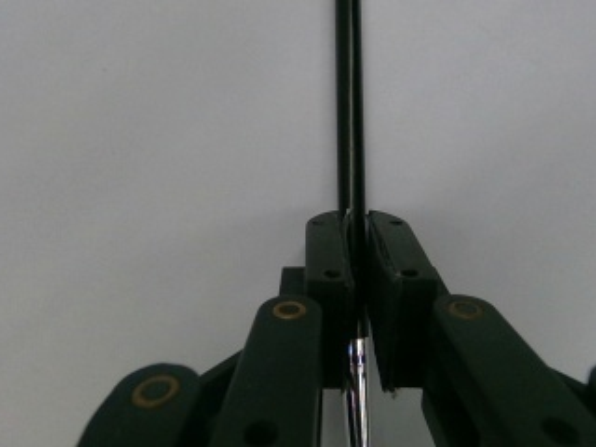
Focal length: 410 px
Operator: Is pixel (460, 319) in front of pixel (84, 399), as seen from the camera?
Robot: Yes
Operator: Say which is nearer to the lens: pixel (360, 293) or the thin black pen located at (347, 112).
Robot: pixel (360, 293)
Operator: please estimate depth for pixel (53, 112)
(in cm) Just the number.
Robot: 11.9
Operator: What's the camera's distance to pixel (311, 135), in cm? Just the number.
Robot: 11.4
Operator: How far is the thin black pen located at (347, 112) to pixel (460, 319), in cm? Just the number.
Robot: 6.7
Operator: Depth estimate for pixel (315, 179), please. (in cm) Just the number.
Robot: 11.3
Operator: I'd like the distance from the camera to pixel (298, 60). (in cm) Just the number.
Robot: 11.6
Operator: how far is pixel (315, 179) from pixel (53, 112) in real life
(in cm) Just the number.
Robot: 7.8
